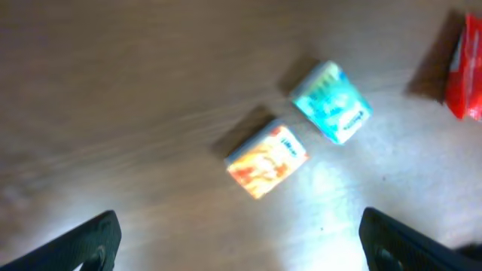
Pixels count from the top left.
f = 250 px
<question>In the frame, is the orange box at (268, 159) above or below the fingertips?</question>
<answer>above</answer>
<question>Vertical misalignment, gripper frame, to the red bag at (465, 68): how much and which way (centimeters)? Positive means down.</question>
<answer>-2.3</answer>
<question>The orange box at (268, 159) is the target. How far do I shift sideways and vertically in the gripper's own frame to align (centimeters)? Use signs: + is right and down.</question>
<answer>2.8, 6.3</answer>
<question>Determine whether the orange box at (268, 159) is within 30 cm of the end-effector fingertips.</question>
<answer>yes</answer>
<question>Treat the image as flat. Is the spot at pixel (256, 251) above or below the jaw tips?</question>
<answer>below</answer>
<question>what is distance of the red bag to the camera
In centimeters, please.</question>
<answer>26.2</answer>
